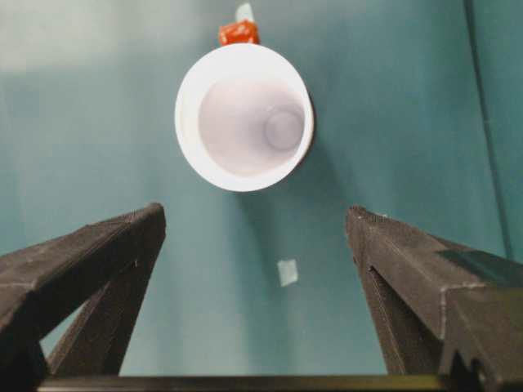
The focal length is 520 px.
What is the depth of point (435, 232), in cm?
35.2
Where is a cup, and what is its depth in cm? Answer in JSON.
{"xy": [246, 114], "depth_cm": 32.1}
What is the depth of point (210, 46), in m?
0.359
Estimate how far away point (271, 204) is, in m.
0.359
